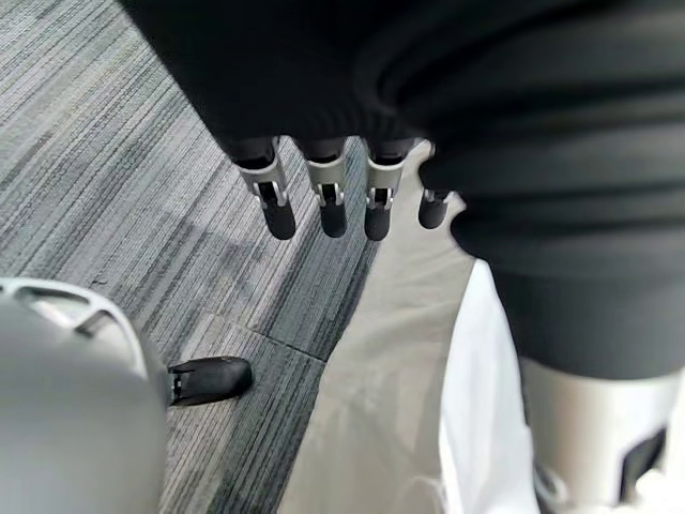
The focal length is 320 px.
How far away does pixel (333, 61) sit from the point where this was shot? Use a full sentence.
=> The depth of pixel (333, 61) is 5.9 cm.
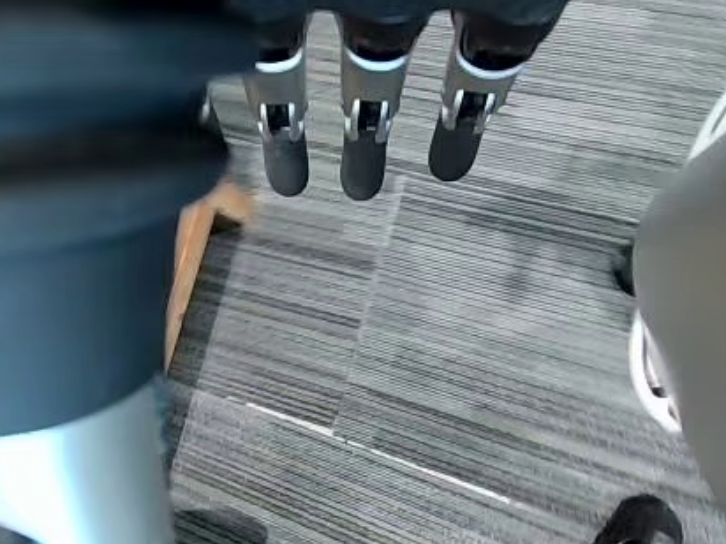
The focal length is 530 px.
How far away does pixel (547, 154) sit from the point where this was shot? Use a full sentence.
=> The depth of pixel (547, 154) is 62.3 cm.
